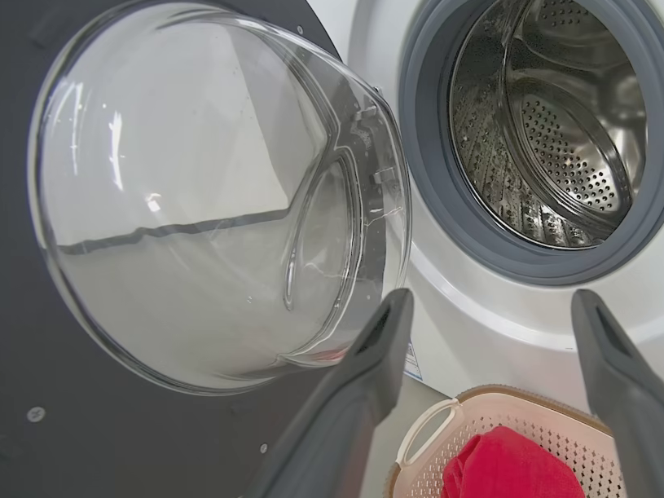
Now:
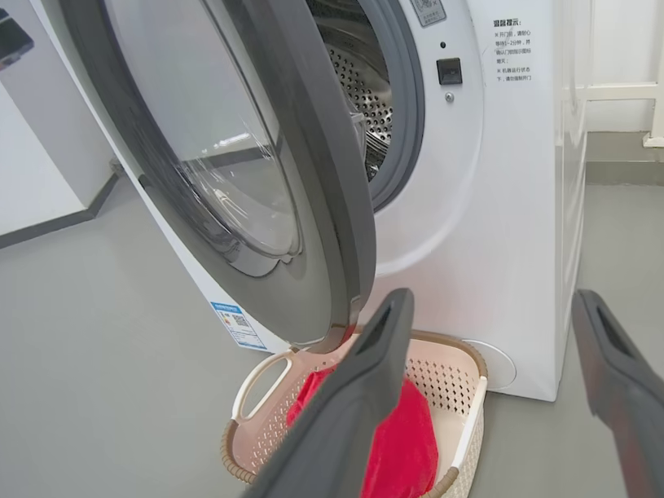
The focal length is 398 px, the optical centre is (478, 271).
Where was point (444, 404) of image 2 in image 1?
out of view
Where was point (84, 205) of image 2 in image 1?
[287, 203]
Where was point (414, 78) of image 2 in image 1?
out of view
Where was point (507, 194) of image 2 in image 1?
out of view
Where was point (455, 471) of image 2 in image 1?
out of view
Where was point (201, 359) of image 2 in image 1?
hidden
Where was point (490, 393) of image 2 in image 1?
out of view
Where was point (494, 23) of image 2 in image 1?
out of view
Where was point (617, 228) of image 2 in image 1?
out of view
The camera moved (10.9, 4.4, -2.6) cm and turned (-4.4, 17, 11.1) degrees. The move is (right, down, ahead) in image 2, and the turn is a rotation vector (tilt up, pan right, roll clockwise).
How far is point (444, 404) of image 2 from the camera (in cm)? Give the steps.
Match in image 1: out of view, so can't triangulate
Depth ≈ 62.5 cm
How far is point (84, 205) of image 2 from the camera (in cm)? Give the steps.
Match in image 1: (287, 203)
Lens distortion: too large to triangulate
Depth ≈ 163.0 cm
